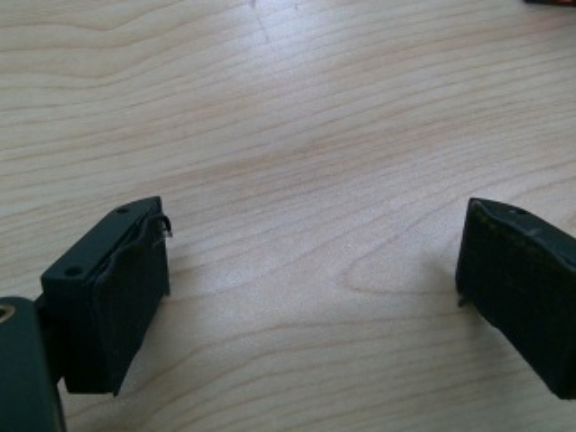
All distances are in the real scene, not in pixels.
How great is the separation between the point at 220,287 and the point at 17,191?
70mm

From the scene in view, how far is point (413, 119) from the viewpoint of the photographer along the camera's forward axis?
130 mm

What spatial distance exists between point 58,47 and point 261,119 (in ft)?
0.280

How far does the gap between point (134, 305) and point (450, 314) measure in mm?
77

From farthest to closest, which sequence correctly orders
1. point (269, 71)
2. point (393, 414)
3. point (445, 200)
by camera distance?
point (269, 71) → point (445, 200) → point (393, 414)

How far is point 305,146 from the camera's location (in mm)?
125

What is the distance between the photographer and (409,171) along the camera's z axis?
121 millimetres

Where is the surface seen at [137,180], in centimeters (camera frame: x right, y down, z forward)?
(-4.6, -1.1, 11.7)

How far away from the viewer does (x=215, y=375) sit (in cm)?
9.4

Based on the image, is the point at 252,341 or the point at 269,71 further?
the point at 269,71

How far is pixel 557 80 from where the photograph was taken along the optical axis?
0.460 ft

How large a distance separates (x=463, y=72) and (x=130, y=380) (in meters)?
0.144

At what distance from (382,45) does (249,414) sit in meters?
0.131

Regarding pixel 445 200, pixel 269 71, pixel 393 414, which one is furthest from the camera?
pixel 269 71

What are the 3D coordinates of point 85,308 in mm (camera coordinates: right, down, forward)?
(-32, 15, 61)

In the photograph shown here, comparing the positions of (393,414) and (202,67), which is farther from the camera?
(202,67)

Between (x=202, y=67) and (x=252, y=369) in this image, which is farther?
(x=202, y=67)

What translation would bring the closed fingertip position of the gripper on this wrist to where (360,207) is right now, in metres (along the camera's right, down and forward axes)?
(0.016, -0.004, 0.003)

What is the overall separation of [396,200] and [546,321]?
2.16 inches

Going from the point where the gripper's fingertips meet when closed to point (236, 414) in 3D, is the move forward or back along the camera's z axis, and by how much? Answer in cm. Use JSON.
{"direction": "back", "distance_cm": 2.2}

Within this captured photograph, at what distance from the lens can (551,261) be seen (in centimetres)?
6.6

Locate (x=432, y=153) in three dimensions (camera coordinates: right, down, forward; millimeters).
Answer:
(45, -20, 124)

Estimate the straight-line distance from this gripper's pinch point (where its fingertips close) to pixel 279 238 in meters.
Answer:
0.009

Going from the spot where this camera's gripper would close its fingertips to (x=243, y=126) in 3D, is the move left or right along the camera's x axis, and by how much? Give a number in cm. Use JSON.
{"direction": "left", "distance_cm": 2.0}

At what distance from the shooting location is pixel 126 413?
0.293 ft

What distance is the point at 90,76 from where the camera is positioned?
5.39 inches

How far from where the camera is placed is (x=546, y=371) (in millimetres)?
69
